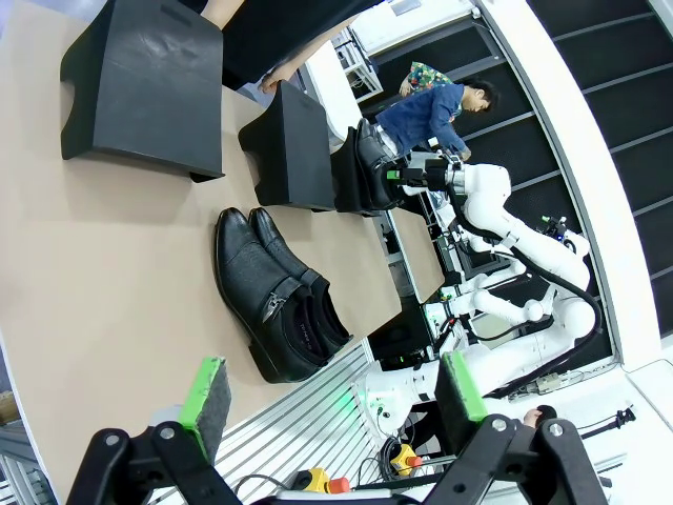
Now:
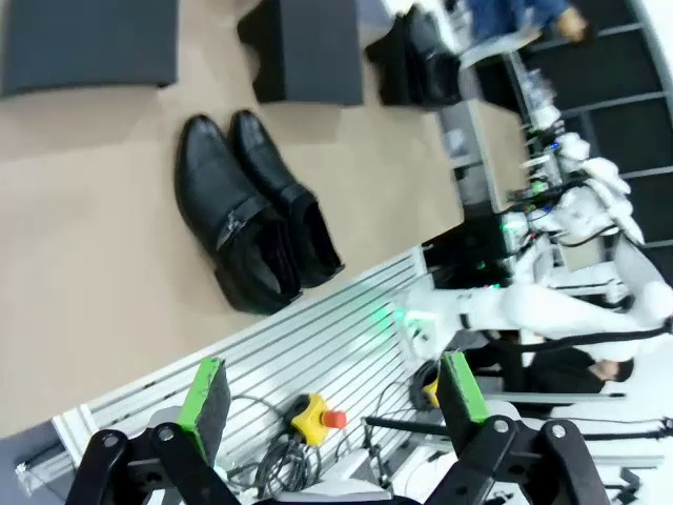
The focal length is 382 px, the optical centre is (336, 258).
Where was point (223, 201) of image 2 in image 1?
[264, 280]
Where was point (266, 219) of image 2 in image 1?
[300, 296]
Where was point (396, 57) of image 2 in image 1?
[349, 168]
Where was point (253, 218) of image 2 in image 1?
[292, 295]
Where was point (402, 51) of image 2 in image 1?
[353, 163]
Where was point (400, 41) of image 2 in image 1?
[351, 154]
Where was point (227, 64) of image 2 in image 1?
[235, 167]
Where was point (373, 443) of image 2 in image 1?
out of view
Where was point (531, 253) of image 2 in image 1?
[450, 338]
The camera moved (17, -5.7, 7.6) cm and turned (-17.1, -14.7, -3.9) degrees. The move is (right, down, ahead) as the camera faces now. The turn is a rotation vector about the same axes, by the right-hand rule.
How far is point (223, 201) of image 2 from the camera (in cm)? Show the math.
Match in image 1: (264, 280)
Lens distortion: small
With the camera's turn undone = (264, 280) rotated by (17.1, 14.7, 3.9) degrees = (366, 162)
Shift in x = 366 - 223 = 143 px
Pixels from centre = 366 - 336 = 30 px
Depth = (focal length * move right - pixels from centre * move ahead) / shift = (382 * 17 - 30 * 7.6) / 143 = (6494 - 228) / 143 = 6266 / 143 = 43.8 cm
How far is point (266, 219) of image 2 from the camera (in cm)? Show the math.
Match in image 1: (300, 296)
Lens distortion: small
With the camera's turn undone = (300, 296) rotated by (17.1, 14.7, 3.9) degrees = (401, 181)
Shift in x = 401 - 266 = 135 px
Pixels from centre = 401 - 336 = 65 px
Depth = (focal length * move right - pixels from centre * move ahead) / shift = (382 * 17 - 65 * 7.6) / 135 = (6494 - 494) / 135 = 6000 / 135 = 44.4 cm
